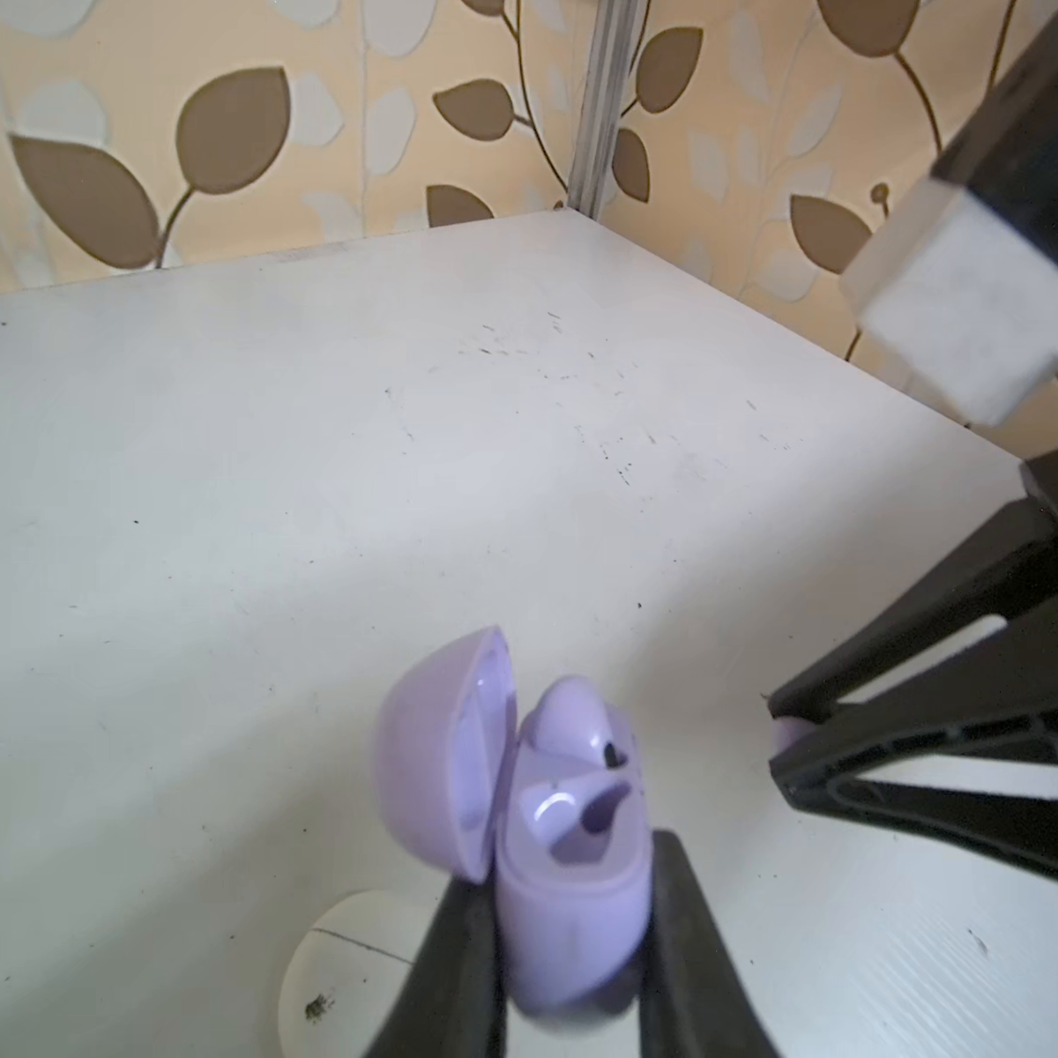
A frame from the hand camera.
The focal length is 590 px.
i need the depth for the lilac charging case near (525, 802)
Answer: 82 mm
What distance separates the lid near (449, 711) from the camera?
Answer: 83 mm
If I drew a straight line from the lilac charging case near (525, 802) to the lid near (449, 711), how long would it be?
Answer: 16 mm
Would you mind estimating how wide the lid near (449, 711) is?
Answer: 21 mm
